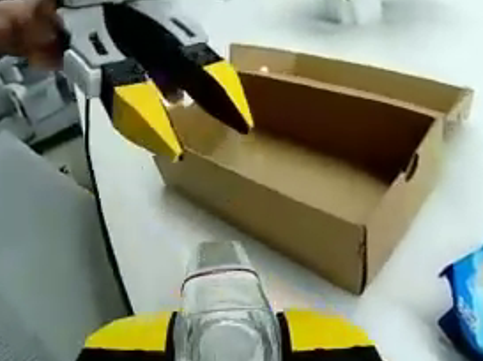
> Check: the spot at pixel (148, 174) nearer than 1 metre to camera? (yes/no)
yes
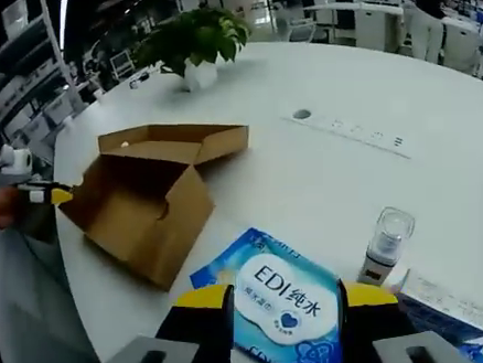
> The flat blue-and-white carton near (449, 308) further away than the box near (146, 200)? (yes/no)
no
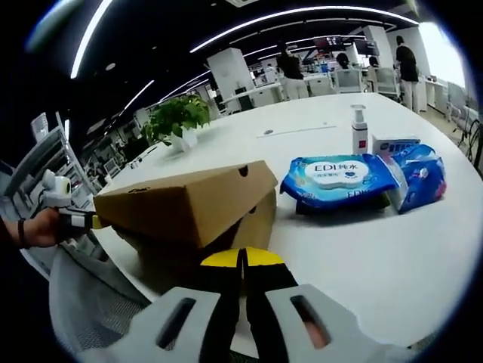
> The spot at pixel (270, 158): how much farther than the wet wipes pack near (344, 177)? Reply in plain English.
The range offset of the spot at pixel (270, 158) beyond the wet wipes pack near (344, 177) is 0.210 metres.
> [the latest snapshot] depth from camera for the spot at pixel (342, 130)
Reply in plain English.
The spot at pixel (342, 130) appears at a camera distance of 0.392 metres.
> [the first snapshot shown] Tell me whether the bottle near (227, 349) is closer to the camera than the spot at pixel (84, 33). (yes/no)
yes
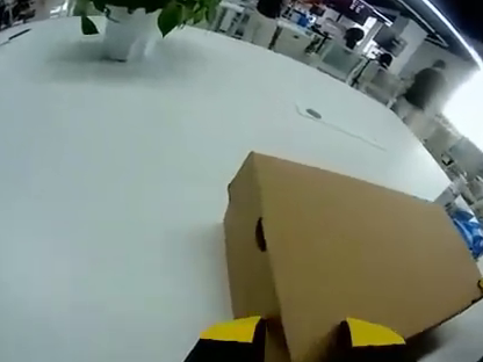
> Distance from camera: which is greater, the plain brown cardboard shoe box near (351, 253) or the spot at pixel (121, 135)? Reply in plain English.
Between the plain brown cardboard shoe box near (351, 253) and the spot at pixel (121, 135), the object deeper in the scene is the spot at pixel (121, 135).
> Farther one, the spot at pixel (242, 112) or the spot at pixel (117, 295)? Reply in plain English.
Between the spot at pixel (242, 112) and the spot at pixel (117, 295), the more distant from the lens is the spot at pixel (242, 112).
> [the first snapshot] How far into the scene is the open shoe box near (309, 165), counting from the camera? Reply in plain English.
The range from the camera to the open shoe box near (309, 165) is 0.435 metres.
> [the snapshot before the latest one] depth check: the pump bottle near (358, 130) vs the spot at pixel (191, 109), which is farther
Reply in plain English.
Of the pump bottle near (358, 130) and the spot at pixel (191, 109), the camera is farther from the spot at pixel (191, 109).
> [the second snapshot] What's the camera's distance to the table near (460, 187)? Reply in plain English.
The table near (460, 187) lies at roughly 0.237 metres from the camera.
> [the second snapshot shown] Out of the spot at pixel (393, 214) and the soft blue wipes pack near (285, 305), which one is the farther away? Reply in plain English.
Between the spot at pixel (393, 214) and the soft blue wipes pack near (285, 305), the one lying at greater depth is the soft blue wipes pack near (285, 305).
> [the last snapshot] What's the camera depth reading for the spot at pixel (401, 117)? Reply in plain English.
The spot at pixel (401, 117) sits 2.849 metres from the camera.
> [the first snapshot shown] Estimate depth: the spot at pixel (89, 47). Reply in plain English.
Measured from the camera, the spot at pixel (89, 47) is 0.195 metres away.
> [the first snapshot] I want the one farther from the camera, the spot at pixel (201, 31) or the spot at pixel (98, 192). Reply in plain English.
Out of the spot at pixel (201, 31) and the spot at pixel (98, 192), the one further from the camera is the spot at pixel (98, 192).
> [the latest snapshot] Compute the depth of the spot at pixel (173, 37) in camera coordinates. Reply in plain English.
The spot at pixel (173, 37) lies at roughly 0.679 metres from the camera.
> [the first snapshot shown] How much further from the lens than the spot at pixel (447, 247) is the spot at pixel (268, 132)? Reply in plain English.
Relative to the camera, the spot at pixel (268, 132) is deeper than the spot at pixel (447, 247) by 0.201 metres.
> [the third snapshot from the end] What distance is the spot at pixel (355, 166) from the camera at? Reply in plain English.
Measured from the camera, the spot at pixel (355, 166) is 0.333 metres away.
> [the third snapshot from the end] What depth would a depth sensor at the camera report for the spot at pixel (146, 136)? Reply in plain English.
The distance from the camera to the spot at pixel (146, 136) comes out to 0.543 metres.
